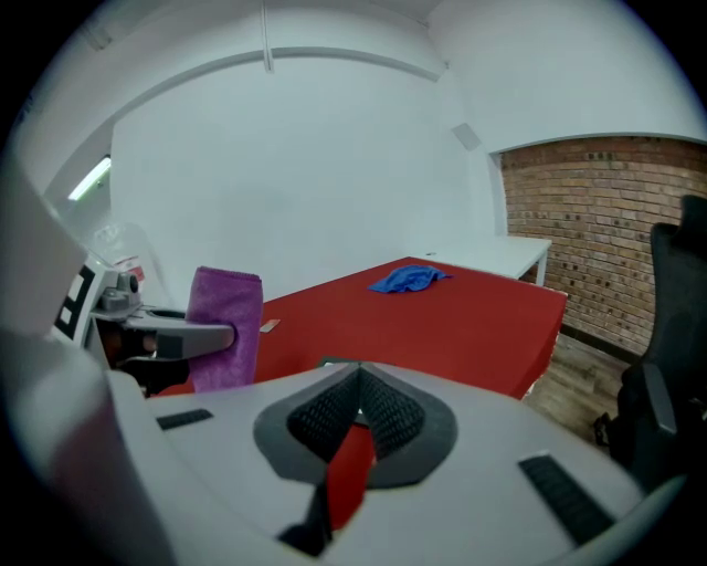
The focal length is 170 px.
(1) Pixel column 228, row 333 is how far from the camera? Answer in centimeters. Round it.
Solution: 13 centimeters.
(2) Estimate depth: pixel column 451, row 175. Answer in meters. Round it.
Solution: 0.98 meters.
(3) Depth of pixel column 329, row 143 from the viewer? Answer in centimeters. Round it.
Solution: 70 centimeters.
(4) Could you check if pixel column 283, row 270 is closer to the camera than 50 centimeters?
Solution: No.
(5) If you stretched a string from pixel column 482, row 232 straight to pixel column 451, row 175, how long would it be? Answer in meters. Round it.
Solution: 0.54 meters.
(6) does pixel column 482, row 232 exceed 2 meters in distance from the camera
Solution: No.
